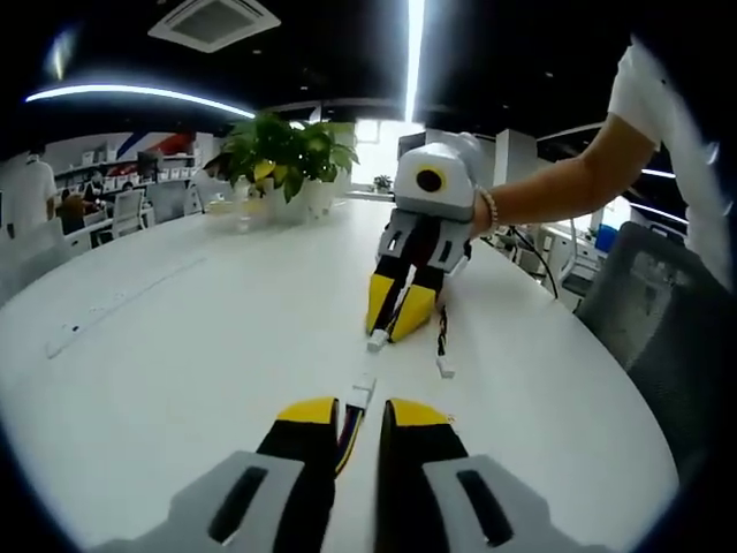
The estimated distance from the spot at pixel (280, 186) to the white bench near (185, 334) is 0.454m.
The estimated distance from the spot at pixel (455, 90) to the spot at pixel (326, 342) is 4.547m.
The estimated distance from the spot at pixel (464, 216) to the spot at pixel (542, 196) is 0.141m.
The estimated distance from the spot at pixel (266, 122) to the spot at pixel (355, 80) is 4.228m.
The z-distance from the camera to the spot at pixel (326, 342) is 0.177m.
